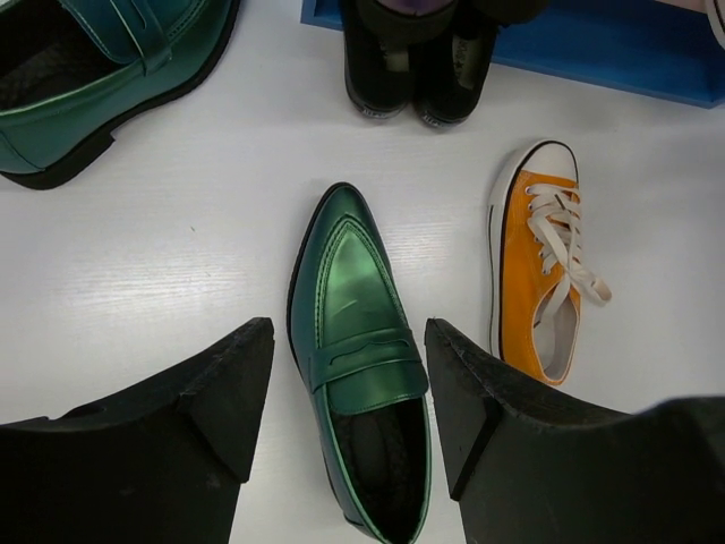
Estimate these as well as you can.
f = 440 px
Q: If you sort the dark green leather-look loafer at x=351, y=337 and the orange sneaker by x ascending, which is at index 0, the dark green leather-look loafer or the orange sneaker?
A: The dark green leather-look loafer
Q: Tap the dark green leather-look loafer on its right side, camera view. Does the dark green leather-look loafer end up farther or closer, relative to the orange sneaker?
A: Farther
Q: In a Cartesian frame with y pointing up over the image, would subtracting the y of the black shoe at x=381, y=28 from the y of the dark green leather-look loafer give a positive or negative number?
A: Negative
